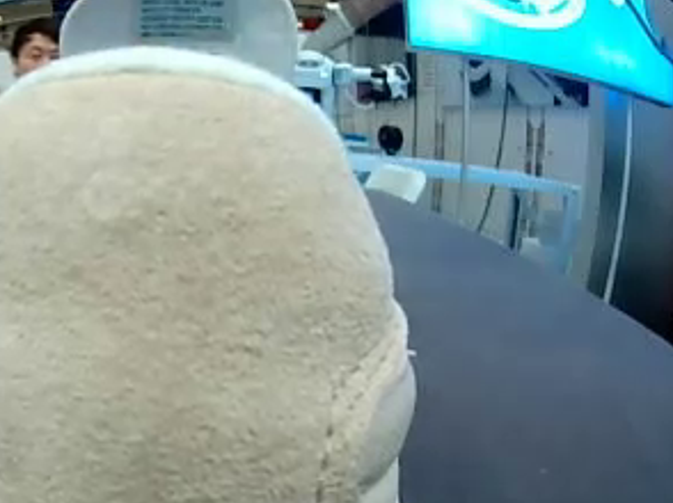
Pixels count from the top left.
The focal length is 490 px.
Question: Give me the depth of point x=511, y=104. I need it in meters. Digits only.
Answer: 3.854

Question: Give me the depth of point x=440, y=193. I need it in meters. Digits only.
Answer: 4.286

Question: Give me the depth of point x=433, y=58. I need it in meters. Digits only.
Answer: 4.890

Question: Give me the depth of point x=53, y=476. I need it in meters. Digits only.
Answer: 0.040

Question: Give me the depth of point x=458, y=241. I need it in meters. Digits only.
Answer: 0.621

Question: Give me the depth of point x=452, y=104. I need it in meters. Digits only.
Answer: 4.693

